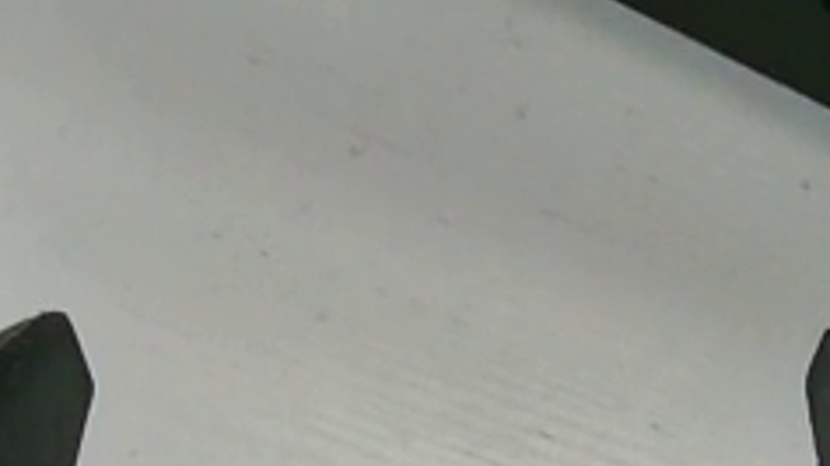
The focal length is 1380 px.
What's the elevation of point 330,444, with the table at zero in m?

0.000 m

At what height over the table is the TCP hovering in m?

0.213 m

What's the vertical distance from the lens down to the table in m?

0.360 m

